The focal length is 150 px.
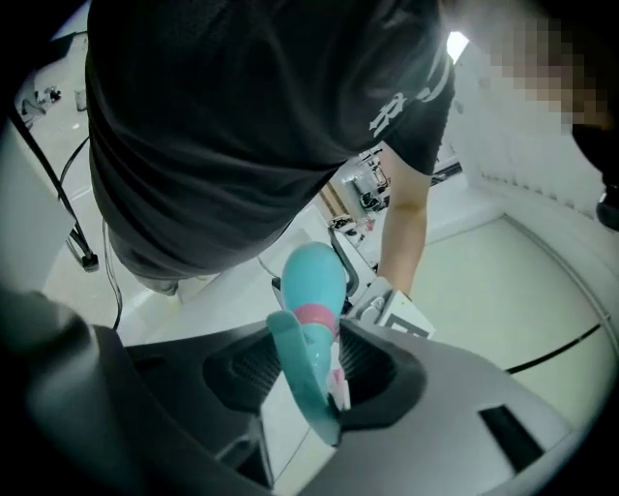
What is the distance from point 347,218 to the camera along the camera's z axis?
242.8 cm

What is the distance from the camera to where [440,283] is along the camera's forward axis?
1165 mm

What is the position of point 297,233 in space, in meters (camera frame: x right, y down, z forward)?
(-0.085, -0.079, 0.786)

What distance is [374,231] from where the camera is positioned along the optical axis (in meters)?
2.94

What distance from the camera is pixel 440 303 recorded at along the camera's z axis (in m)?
1.00

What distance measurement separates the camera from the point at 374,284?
0.586ft

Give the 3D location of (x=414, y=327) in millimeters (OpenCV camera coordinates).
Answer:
(116, 91, 136)

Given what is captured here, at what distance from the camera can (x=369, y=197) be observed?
344.4 cm

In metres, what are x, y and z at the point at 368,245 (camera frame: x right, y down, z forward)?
(0.975, -0.052, 2.499)

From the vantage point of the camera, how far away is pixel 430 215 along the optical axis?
1.99m

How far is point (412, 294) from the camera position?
1.32 m

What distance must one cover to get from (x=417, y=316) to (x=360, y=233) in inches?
98.80

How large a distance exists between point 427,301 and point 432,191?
306.8 centimetres

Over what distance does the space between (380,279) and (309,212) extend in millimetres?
780

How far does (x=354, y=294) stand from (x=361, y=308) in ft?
0.07

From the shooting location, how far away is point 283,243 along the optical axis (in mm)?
709

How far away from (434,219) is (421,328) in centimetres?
247.2
